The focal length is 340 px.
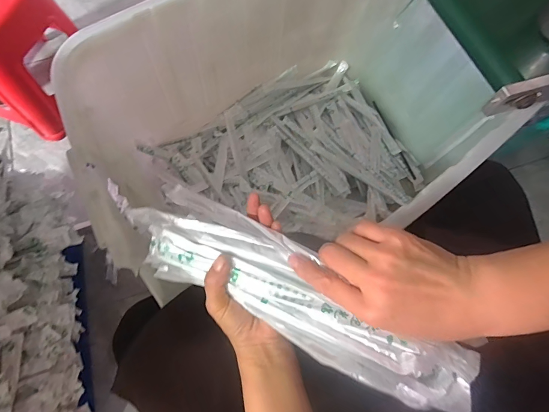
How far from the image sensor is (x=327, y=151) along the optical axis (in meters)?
0.878

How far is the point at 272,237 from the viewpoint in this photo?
1.077ft

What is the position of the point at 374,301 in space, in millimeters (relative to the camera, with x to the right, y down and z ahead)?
(70, 67, 256)

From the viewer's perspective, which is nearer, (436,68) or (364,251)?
(364,251)

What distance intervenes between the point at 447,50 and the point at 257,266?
634mm

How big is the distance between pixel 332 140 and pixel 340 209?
0.627 ft

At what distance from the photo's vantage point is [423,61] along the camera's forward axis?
2.506 feet

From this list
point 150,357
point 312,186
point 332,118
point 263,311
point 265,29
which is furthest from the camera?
point 332,118

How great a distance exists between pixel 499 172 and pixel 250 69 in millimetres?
564

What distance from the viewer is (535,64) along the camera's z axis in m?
0.547

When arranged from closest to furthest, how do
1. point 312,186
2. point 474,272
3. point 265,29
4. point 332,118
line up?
point 474,272 < point 265,29 < point 312,186 < point 332,118

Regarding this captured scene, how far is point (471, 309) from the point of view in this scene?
249 mm

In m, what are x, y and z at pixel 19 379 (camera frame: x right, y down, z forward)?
(-0.333, 0.224, 0.436)

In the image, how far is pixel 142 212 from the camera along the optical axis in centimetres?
36.6

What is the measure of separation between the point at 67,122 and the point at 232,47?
1.313ft

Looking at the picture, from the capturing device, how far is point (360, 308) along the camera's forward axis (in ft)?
0.860

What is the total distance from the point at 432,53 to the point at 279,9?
33.7 cm

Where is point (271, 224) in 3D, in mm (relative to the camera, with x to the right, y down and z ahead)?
(-4, 18, 346)

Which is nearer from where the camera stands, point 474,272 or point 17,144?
point 474,272

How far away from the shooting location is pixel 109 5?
3.423 ft

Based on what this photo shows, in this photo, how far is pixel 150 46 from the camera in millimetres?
589

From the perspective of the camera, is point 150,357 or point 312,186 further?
point 312,186

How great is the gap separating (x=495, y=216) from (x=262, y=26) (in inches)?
21.92
